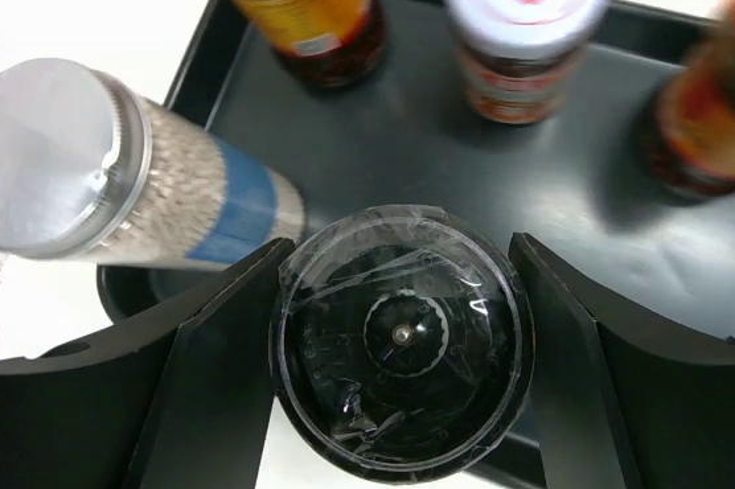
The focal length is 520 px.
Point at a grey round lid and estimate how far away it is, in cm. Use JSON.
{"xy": [72, 142], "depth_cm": 14.3}
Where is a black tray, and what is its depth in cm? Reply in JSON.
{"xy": [727, 267], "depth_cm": 25.5}
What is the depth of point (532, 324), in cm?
11.8
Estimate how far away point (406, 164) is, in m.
0.287
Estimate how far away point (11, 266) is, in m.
0.304
